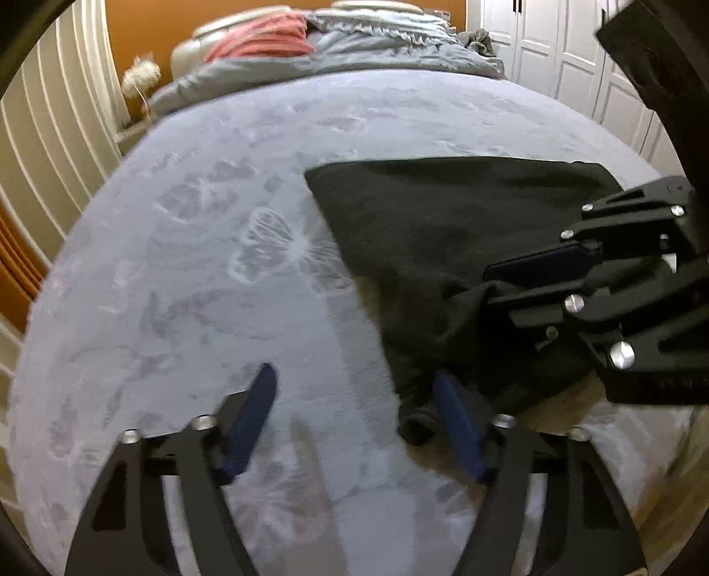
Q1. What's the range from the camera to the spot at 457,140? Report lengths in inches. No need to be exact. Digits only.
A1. 12

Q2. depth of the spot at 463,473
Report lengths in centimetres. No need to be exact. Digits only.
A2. 10

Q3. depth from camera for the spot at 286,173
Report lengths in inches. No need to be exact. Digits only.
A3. 10

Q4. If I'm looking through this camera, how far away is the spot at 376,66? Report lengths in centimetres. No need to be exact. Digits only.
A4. 81

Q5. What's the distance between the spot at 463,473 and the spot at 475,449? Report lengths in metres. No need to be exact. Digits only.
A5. 0.06

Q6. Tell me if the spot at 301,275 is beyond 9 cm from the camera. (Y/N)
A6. Y

